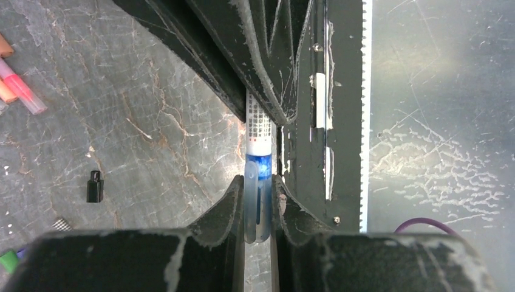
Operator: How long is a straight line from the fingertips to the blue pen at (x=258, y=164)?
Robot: approximately 3.9 cm
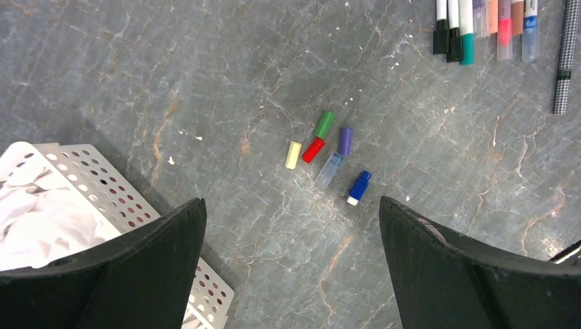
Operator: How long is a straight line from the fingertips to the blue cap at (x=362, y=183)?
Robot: approximately 20.3 cm
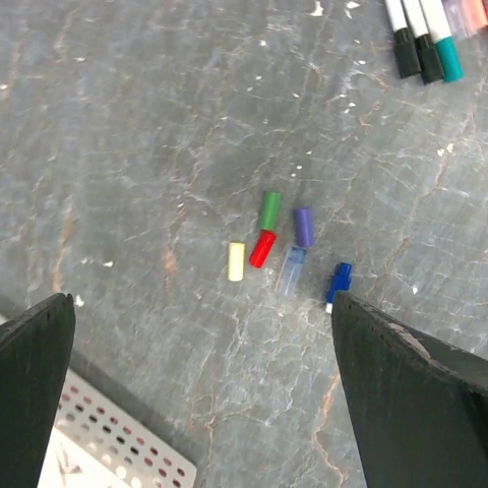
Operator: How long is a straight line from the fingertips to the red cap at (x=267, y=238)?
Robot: approximately 21.0 cm
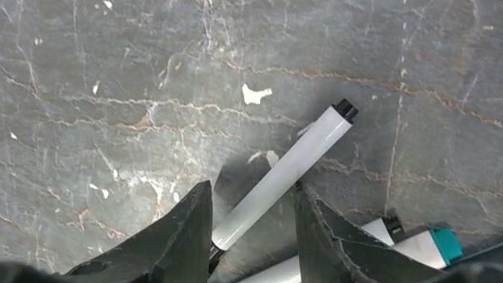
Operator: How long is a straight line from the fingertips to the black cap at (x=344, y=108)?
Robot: approximately 4.3 cm
